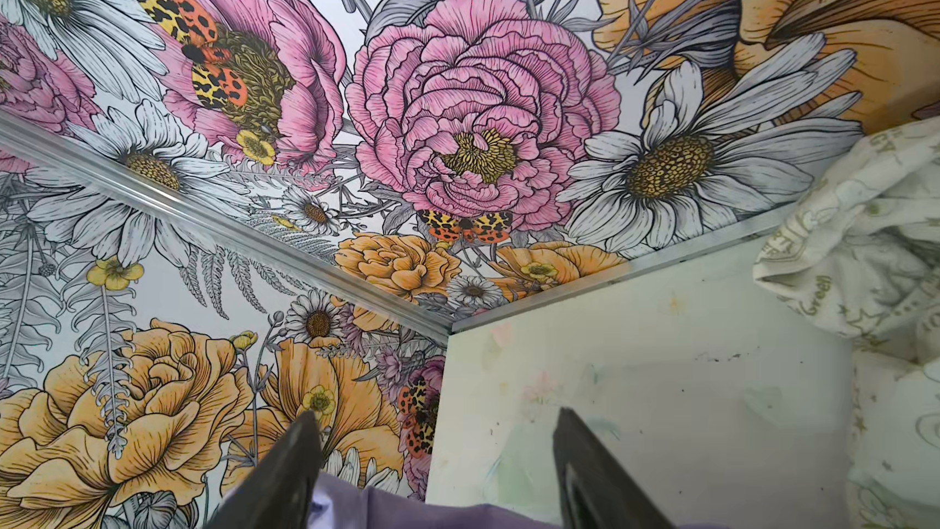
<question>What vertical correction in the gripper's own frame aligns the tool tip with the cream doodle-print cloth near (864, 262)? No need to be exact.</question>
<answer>down by 9cm</answer>
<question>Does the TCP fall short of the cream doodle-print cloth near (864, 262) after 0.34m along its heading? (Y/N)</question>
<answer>N</answer>
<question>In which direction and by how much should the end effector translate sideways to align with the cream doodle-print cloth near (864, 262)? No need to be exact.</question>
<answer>right by 38cm</answer>
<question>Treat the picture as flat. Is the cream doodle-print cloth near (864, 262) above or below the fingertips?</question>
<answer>above</answer>
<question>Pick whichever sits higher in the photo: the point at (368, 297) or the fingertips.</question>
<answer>the point at (368, 297)</answer>
